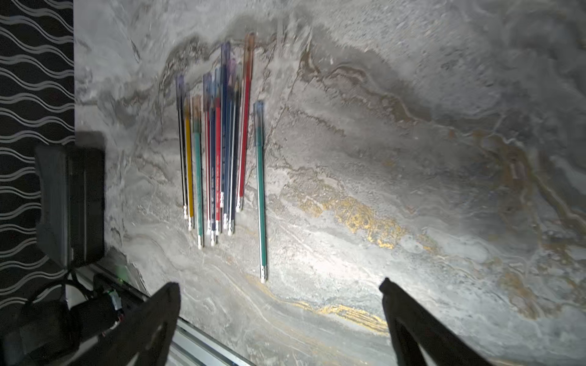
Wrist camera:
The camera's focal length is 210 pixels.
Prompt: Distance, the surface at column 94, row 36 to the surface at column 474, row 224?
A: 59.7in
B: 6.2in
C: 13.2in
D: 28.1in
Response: D

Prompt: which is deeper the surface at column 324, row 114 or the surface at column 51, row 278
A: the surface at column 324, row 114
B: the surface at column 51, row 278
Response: B

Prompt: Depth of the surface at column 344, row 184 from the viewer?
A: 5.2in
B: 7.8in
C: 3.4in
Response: B

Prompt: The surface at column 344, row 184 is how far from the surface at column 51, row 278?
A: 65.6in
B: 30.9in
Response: B

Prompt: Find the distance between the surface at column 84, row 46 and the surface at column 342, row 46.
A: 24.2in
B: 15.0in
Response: A

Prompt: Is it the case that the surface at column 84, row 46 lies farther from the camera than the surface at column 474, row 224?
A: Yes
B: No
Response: A

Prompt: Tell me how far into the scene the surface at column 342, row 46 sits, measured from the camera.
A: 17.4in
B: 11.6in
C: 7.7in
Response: C

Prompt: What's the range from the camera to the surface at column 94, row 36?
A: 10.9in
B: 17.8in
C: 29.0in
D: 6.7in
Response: B

